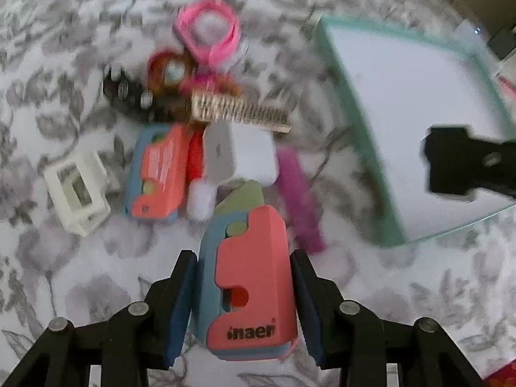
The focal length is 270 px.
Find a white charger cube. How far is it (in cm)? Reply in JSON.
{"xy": [240, 151], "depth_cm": 16.2}
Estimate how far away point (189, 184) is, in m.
0.185
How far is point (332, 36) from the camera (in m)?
0.258
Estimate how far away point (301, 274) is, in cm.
9.4
